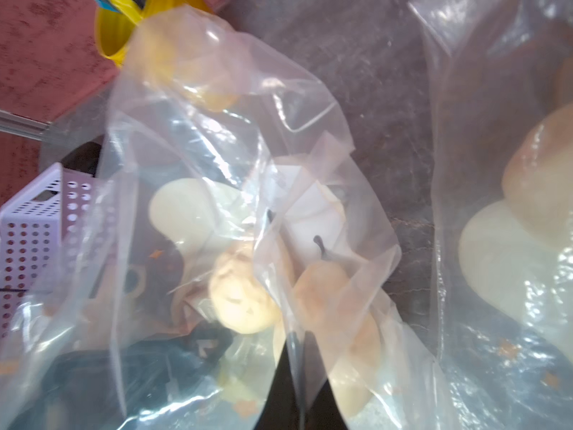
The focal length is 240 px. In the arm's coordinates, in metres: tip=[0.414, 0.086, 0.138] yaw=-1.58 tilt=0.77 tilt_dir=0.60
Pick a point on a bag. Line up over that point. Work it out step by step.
Bag: pixel (535, 184)
Spot straight below the gripper: (373, 297)
Error right in the image ≈ 0.092 m
Error up in the image ≈ 0.067 m
Image right, in the arm's axes = (cos(yaw), sin(yaw)) = (cos(-1.58), sin(-1.58)) = (-0.009, -1.000)
Image up, in the arm's axes = (-sin(yaw), cos(yaw)) = (1.000, -0.009)
Move = error right × image right + error up × image up = 0.092 × (-0.009, -1.000) + 0.067 × (1.000, -0.009) = (0.066, -0.093) m
New position = tip + move = (0.414, 0.086) + (0.066, -0.093) = (0.480, -0.007) m
Length of the move = √(0.066² + (-0.093)²) = 0.114 m
Lined up before the move (within 0.02 m)? 0.114 ≥ 0.02, so no
